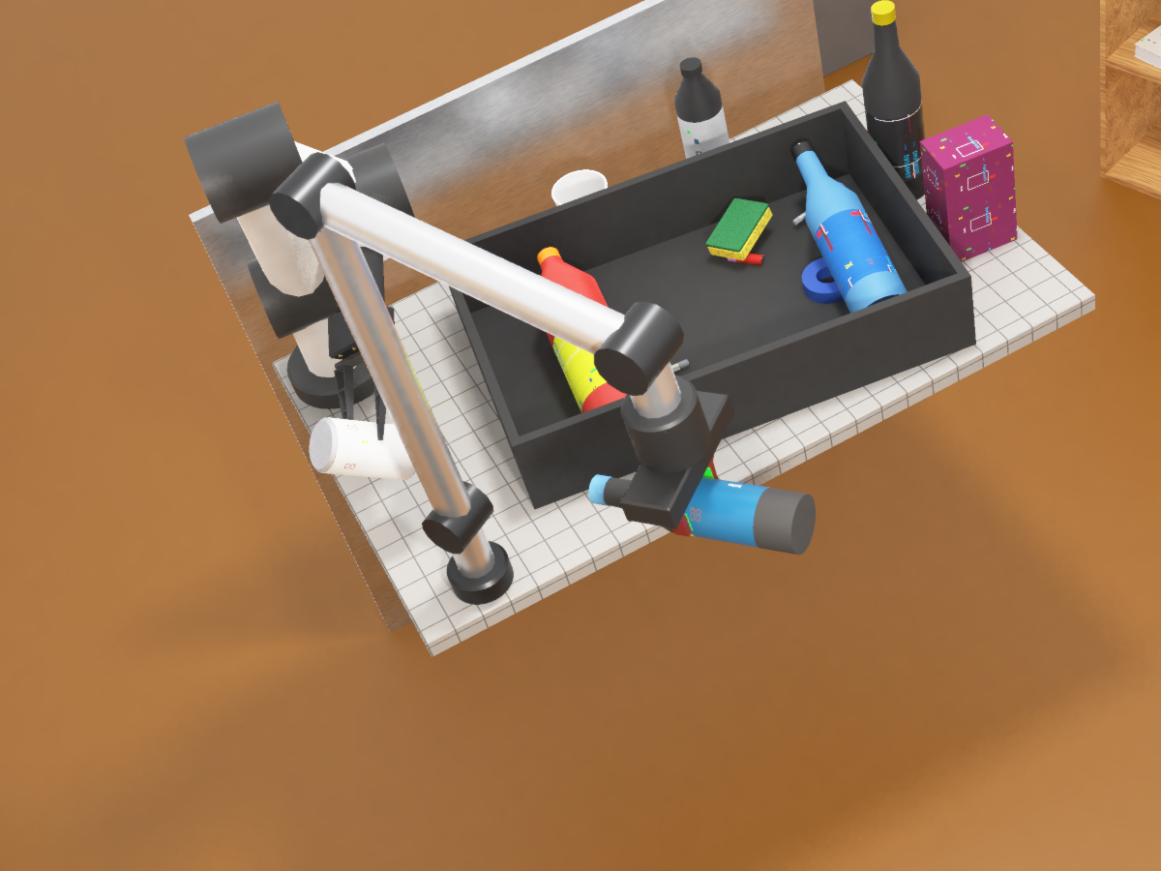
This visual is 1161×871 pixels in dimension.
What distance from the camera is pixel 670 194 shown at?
253.0cm

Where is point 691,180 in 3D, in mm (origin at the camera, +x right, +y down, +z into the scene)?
(152, -351, 2524)

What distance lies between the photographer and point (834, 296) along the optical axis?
2424mm

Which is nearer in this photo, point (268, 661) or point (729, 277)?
point (729, 277)

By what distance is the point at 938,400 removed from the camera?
10.910 ft

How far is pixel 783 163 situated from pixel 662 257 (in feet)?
0.699

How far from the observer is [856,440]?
3302 millimetres

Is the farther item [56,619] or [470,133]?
[56,619]

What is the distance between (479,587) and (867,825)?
90.9 cm

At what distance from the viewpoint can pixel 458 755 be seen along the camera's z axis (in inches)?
119.14

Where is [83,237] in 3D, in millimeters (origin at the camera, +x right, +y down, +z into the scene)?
(-1137, -453, 4197)

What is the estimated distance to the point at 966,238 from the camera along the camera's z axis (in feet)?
7.907

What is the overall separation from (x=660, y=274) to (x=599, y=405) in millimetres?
331

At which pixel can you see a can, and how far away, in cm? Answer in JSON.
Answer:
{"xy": [358, 450], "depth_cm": 216.7}

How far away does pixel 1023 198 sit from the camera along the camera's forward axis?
3.632m

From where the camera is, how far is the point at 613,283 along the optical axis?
2549 millimetres

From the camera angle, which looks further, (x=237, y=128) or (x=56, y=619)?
(x=56, y=619)

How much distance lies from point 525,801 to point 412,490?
78.0cm
